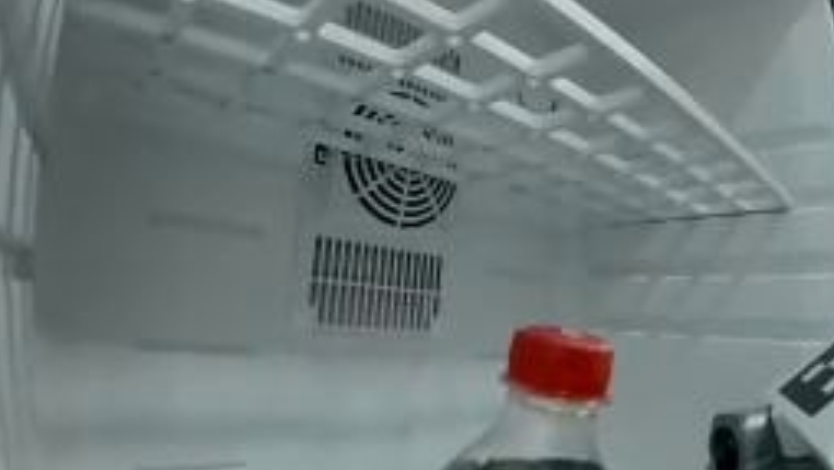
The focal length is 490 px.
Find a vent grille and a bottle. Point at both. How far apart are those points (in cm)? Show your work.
Vent grille: at (366, 287), depth ≈ 27.7 cm
Bottle: at (540, 458), depth ≈ 15.8 cm
Difference in the image plane ≈ 9.7 cm
Depth difference = 27.7 - 15.8 = 11.9 cm
Total distance = sqrt(difference in the image plane^2 + depth difference^2) = sqrt(9.7^2 + 11.9^2) = 15.4 cm
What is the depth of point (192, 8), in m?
0.120
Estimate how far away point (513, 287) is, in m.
0.355
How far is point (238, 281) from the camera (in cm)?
23.0
